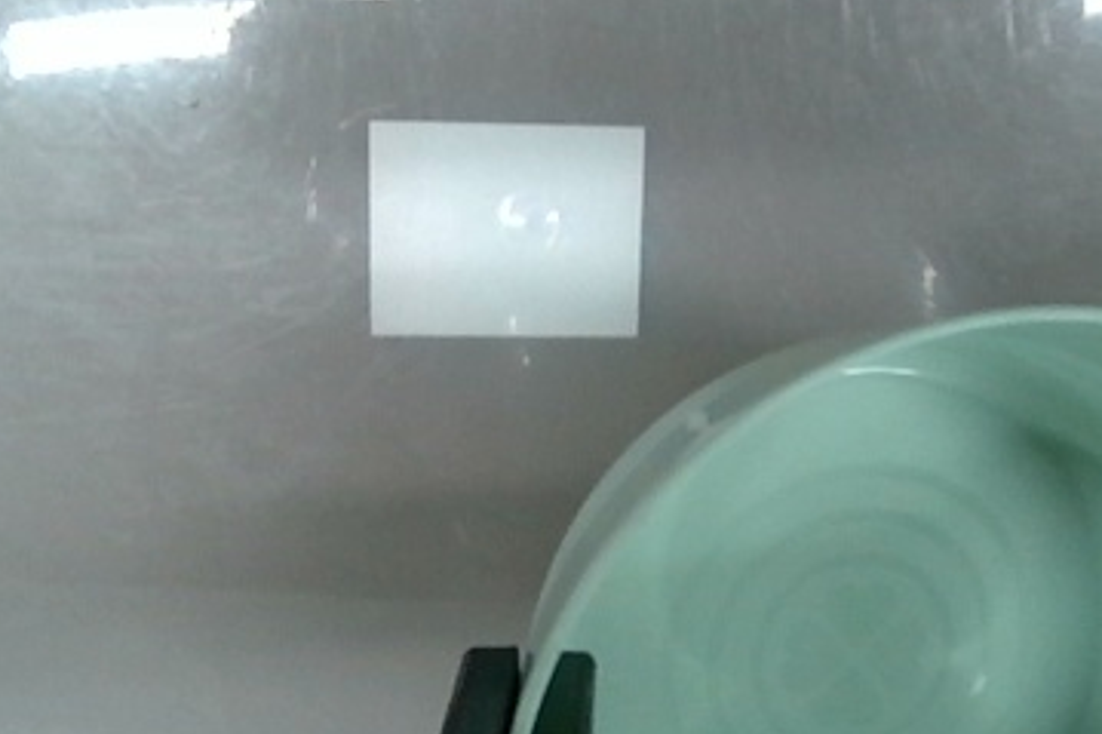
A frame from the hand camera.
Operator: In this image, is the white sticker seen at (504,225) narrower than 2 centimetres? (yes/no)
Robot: No.
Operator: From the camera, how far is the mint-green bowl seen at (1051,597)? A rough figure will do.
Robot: About 19 centimetres.
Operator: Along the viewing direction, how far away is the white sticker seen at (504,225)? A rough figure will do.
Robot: About 20 centimetres.
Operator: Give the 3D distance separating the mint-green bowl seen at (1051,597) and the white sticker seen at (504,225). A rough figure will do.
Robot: About 11 centimetres.
